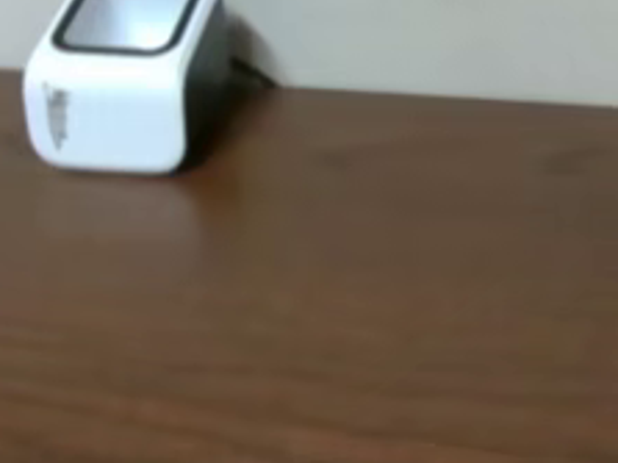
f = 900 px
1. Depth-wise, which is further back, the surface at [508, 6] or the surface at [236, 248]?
the surface at [508, 6]
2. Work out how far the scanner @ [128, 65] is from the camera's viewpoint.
about 504 millimeters
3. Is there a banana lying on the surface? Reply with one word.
No
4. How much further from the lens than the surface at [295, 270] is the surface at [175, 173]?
about 96 millimeters
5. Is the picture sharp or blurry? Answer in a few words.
Blurry and soft overall
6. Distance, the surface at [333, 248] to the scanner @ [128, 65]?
about 147 millimeters
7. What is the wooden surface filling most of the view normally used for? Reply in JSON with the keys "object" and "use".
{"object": "wooden tabletop", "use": "holding things placed on it"}
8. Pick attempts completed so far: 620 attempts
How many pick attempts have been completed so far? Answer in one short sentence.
620 pick attempts have been completed so far.
